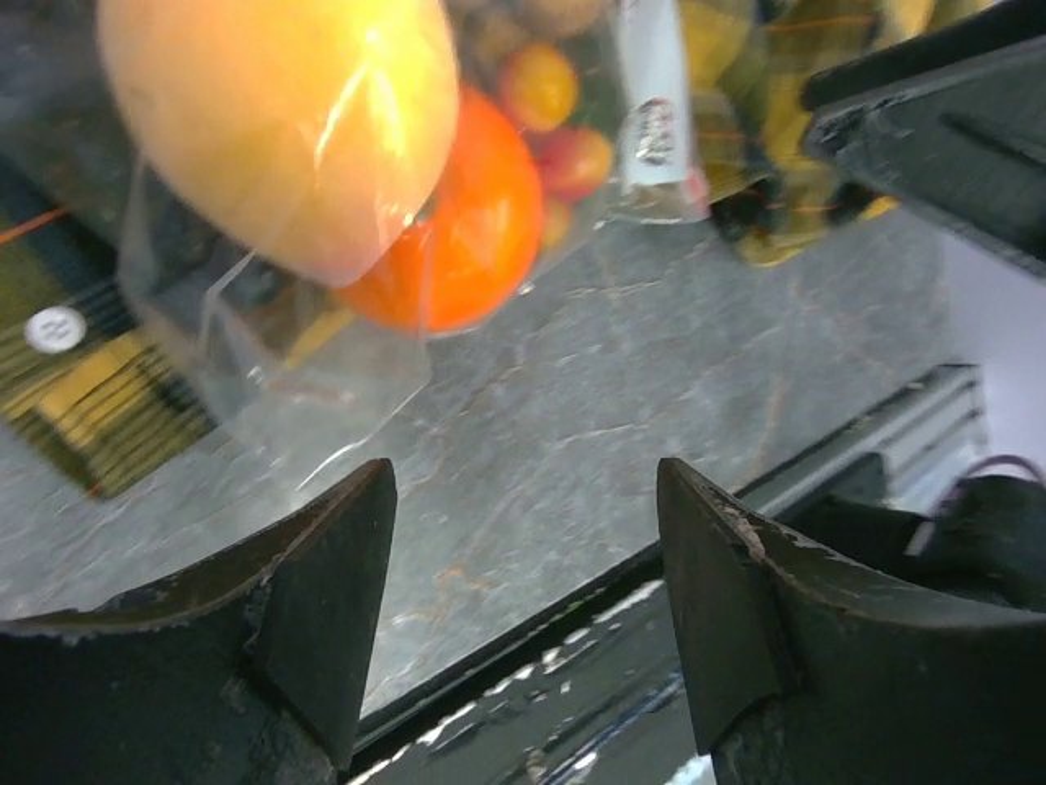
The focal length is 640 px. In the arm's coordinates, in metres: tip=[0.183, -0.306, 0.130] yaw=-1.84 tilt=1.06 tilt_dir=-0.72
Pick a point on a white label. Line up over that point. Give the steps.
White label: at (56, 327)
Going straight down, the gripper lands at: (335, 448)
Gap right in the image ≈ -0.087 m
Gap up in the image ≈ 0.039 m
Image right, in the arm's axes = (cos(yaw), sin(yaw)) = (cos(-1.84), sin(-1.84)) = (-0.266, -0.964)
Image up, in the arm's axes = (-sin(yaw), cos(yaw)) = (0.964, -0.266)
Move = gap right × image right + gap up × image up = -0.087 × (-0.266, -0.964) + 0.039 × (0.964, -0.266) = (0.061, 0.073) m
New position = tip + move = (0.183, -0.306) + (0.061, 0.073) = (0.244, -0.233) m
Distance to move = √(0.061² + 0.073²) = 0.095 m
Already lined up (within 0.02 m)? 0.095 ≥ 0.02, so no
